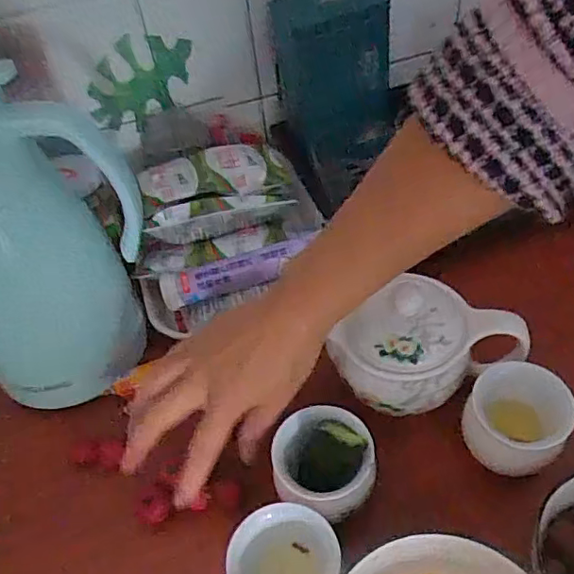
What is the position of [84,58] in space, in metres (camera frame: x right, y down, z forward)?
(-0.186, -0.210, 0.540)

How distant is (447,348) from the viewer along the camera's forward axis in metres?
0.371

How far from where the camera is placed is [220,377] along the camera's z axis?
34.7 centimetres

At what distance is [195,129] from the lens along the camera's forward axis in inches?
23.81

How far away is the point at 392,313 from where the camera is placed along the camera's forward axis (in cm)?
37.6

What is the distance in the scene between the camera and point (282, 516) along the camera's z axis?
33.1cm

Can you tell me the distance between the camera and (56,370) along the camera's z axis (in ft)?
1.428

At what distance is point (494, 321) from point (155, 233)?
0.949 ft

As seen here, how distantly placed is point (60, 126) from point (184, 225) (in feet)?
0.546

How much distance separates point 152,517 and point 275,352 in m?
0.154

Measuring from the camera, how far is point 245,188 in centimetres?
53.0

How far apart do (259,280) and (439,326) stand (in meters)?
0.167

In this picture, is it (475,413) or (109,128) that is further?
(109,128)

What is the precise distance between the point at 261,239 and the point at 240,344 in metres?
0.184

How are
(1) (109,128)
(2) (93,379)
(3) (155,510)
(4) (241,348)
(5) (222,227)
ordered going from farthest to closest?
(1) (109,128)
(5) (222,227)
(2) (93,379)
(3) (155,510)
(4) (241,348)

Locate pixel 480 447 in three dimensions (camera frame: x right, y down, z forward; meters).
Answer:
(0.132, 0.110, 0.371)

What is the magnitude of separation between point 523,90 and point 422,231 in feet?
0.313

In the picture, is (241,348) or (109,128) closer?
(241,348)

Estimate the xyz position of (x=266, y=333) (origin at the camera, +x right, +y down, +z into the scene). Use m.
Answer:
(-0.012, 0.028, 0.337)

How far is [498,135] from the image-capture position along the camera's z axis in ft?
0.787

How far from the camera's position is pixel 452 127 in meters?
0.250

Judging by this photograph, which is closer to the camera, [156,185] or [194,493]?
[194,493]

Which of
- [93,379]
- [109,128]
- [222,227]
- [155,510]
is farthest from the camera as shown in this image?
[109,128]
